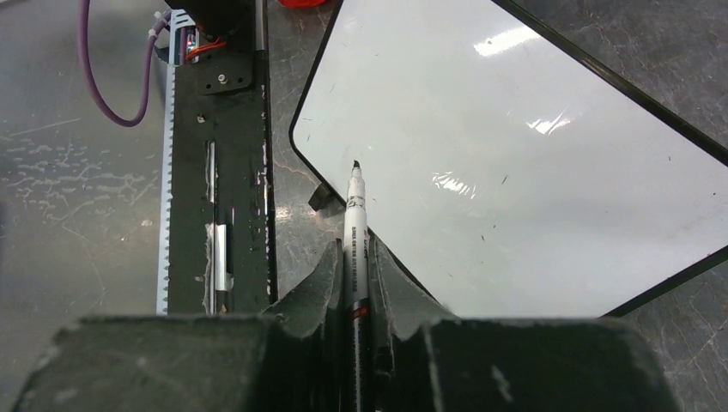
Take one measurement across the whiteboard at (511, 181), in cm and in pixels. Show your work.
True size ≈ 29.1 cm
Endpoints: (318, 60), (666, 278)
Size in the image = sqrt((666 - 318)^2 + (278 - 60)^2) = 411 px
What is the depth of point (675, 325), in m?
0.305
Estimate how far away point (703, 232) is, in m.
0.190
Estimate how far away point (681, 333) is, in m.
0.304
